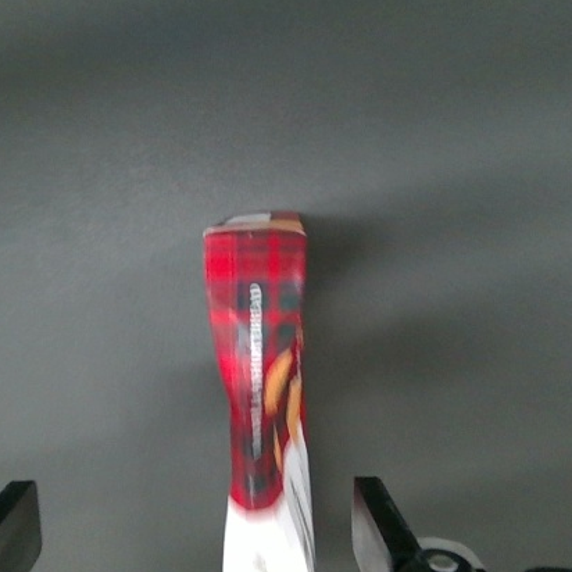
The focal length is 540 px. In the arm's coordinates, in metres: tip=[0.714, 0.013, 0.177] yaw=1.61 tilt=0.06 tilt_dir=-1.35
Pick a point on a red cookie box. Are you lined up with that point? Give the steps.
Red cookie box: at (264, 385)
Spot straight below the gripper: (226, 347)
Error right in the picture ≈ 0.022 m
Error up in the picture ≈ 0.010 m, ignoring height (the point only appears below the landing spot because of the viewpoint)
Picture right, in the arm's axes = (cos(yaw), sin(yaw)) = (cos(1.61), sin(1.61)) = (-0.039, 0.999)
Picture up, in the arm's axes = (-sin(yaw), cos(yaw)) = (-0.999, -0.039)
Move = error right × picture right + error up × picture up = 0.022 × (-0.039, 0.999) + 0.010 × (-0.999, -0.039) = (-0.011, 0.022) m
Target = tip + move = (0.714, 0.013) + (-0.011, 0.022) = (0.703, 0.035) m
Length of the move = √((-0.011)² + 0.022²) = 0.025 m
Lined up (within 0.02 m)? 0.025 ≥ 0.02, so no
